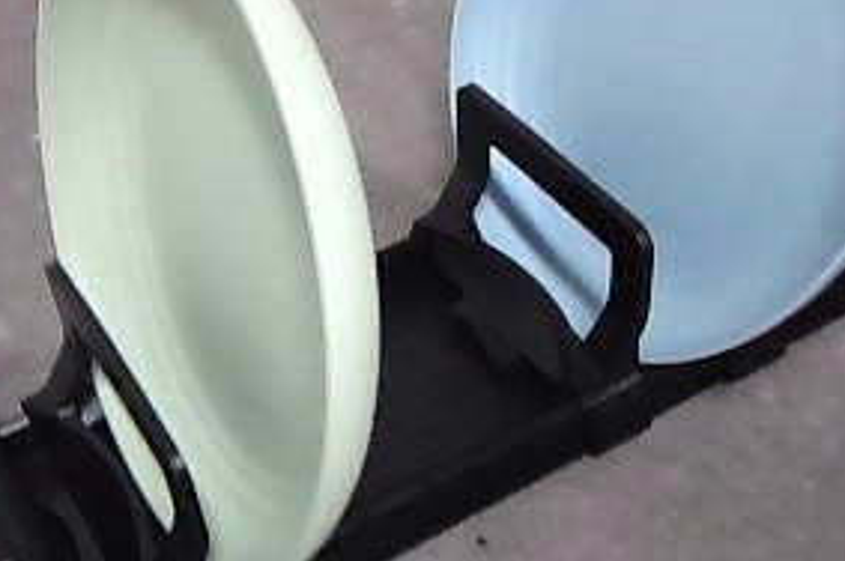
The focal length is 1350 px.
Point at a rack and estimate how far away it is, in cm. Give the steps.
Position in the image: (500, 395)
Edge pixels: (474, 86), (621, 439)
Size in pixels = √((621 - 474)² + (439 - 86)²) = 382 px
Actual size ≈ 12.9 cm
Depth = focal length × actual size / size in pixels = 1350 × 12.9 / 382 = 45.6 cm
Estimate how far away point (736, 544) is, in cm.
40.8
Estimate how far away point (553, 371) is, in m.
0.441
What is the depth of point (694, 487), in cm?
42.5
